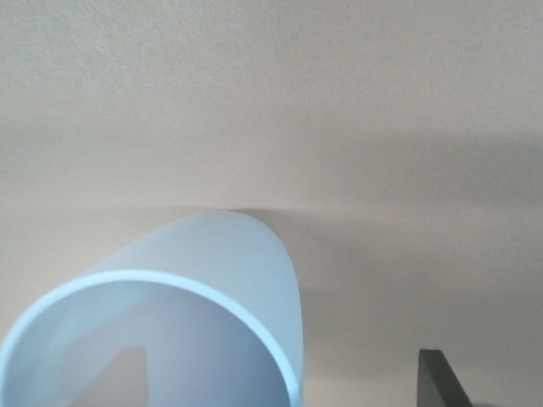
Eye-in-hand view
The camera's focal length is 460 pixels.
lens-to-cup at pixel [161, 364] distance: 7.3 in
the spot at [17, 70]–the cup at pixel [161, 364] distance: 5.5 in
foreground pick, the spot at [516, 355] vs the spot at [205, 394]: the spot at [205, 394]
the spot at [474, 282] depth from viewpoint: 8.1 in
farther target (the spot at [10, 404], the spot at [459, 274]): the spot at [459, 274]
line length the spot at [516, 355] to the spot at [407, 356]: 2.1 in
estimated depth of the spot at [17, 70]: 8.3 in
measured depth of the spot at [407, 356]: 8.6 in
